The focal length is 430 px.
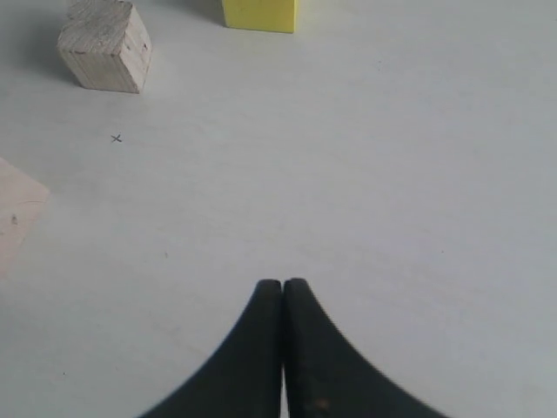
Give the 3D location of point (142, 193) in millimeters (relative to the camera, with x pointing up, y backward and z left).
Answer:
(-1, -330, 103)

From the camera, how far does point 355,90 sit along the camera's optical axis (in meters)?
0.36

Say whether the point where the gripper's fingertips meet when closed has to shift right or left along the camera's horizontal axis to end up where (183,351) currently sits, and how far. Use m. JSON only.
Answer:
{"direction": "left", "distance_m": 0.064}

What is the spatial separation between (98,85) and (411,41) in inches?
10.53

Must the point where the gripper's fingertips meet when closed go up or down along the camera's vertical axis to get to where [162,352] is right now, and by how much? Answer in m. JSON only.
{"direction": "down", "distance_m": 0.074}

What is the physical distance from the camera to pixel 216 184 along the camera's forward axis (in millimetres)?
332

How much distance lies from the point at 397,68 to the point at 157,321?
275 mm

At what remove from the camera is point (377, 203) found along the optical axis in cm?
32.2

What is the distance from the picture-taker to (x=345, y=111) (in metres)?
0.35

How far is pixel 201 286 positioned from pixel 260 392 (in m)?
0.25

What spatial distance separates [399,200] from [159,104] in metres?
0.21

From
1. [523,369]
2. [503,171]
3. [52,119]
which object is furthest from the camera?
[52,119]

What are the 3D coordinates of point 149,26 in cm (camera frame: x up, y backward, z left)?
(14.8, -38.7, 11.4)

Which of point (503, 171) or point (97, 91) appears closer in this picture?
point (503, 171)

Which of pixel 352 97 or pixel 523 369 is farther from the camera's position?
pixel 352 97

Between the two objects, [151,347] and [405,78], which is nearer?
[151,347]

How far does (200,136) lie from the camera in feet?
1.14

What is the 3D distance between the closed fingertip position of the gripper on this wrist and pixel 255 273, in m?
0.19

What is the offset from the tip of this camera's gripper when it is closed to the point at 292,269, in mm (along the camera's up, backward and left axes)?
(-22, -186, -10)

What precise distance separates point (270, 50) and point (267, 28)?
0.79 inches

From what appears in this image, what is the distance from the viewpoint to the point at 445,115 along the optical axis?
13.67 inches

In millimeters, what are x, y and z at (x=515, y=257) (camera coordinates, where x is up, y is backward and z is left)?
(-46, -305, -169)

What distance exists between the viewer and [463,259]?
0.31 metres

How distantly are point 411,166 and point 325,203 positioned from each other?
73 mm

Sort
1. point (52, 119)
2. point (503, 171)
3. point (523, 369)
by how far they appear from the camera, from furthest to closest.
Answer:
point (52, 119), point (503, 171), point (523, 369)

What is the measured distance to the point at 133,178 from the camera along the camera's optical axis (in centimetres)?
33.5

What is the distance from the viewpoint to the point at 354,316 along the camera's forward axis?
0.29 meters
